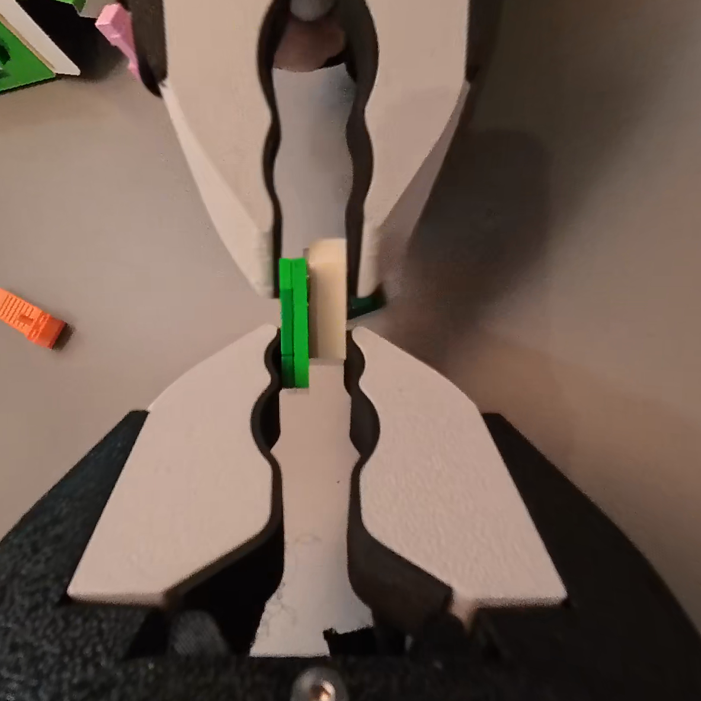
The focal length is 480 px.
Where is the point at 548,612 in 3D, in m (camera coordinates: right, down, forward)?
(0.025, 0.034, 0.063)

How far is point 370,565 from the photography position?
0.232 ft

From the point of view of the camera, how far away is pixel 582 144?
173mm

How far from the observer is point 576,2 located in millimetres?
194

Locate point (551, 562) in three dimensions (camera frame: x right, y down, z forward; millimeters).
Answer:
(28, 30, 69)

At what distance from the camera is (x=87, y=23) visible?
1.093 ft

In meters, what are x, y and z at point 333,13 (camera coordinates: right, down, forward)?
(-0.006, -0.106, 0.155)

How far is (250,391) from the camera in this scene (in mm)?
99

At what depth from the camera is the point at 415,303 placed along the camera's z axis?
0.175 meters

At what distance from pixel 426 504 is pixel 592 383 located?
0.093 m

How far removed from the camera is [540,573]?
0.067 m

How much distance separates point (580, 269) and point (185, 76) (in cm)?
12.7

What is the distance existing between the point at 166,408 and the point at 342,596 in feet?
0.307

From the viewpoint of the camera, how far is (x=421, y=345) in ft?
0.554

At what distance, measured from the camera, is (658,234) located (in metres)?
0.154
